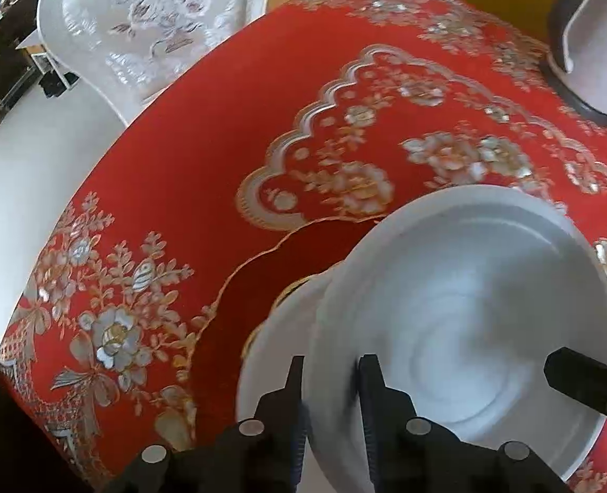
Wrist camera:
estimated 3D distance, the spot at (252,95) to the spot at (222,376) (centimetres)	26.6
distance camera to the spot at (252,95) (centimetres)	30.4
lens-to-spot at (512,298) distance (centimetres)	11.9
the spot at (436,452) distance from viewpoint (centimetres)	5.9
